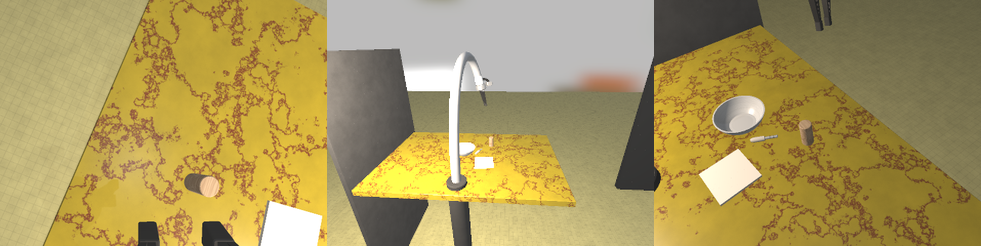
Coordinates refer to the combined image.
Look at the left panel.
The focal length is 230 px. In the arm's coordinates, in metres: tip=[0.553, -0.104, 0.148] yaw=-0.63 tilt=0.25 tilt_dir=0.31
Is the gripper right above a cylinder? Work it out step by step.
Cylinder: at (201, 184)
Spot straight below the gripper: (128, 184)
Gap right in the picture ≈ 0.087 m
Gap up in the picture ≈ 0.003 m
Picture right, in the arm's axes = (cos(yaw), sin(yaw)) = (cos(-0.63), sin(-0.63)) = (0.808, -0.589)
Picture up, in the arm's axes = (-sin(yaw), cos(yaw)) = (0.589, 0.808)
Move = gap right * picture right + gap up * picture up = 0.087 * (0.808, -0.589) + 0.003 * (0.589, 0.808) = (0.072, -0.049) m
Goal = tip + move = (0.553, -0.104) + (0.072, -0.049) = (0.625, -0.153) m
Distance to move = sqrt(0.072^2 + (-0.049)^2) = 0.087 m
Lined up (within 0.02 m)? 0.087 >= 0.02, so no
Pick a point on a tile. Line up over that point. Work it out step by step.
Tile: at (289, 239)
Spot straight below the gripper: (128, 184)
Gap right in the picture ≈ 0.249 m
Gap up in the picture ≈ -0.089 m
Picture right, in the arm's axes = (cos(yaw), sin(yaw)) = (cos(-0.63), sin(-0.63)) = (0.808, -0.589)
Picture up, in the arm's axes = (-sin(yaw), cos(yaw)) = (0.589, 0.808)
Move = gap right * picture right + gap up * picture up = 0.249 * (0.808, -0.589) + (-0.089) * (0.589, 0.808) = (0.149, -0.219) m
Goal = tip + move = (0.553, -0.104) + (0.149, -0.219) = (0.702, -0.323) m
Distance to move = sqrt(0.149^2 + (-0.219)^2) = 0.265 m
Already lined up (within 0.02 m)? 0.265 >= 0.02, so no
